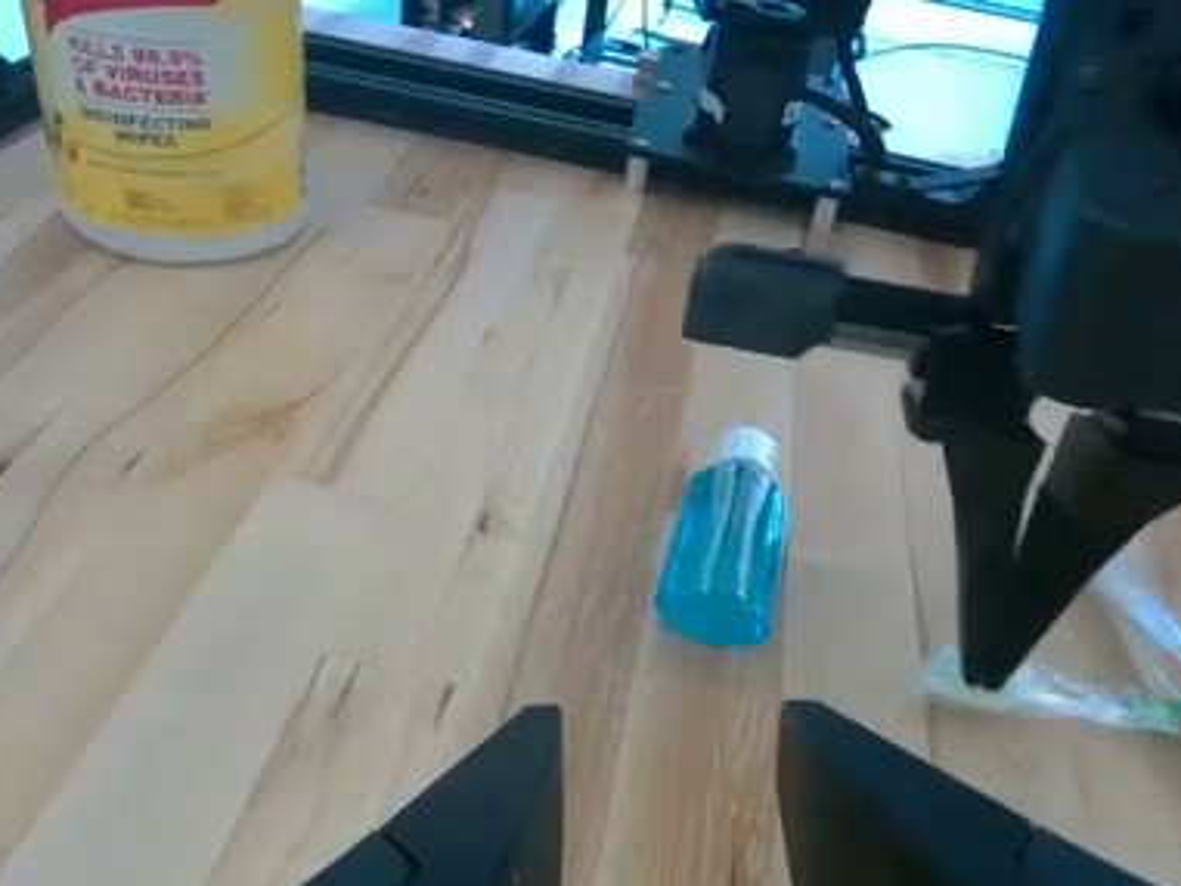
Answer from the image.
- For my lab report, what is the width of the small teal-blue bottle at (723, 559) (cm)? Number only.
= 3.8
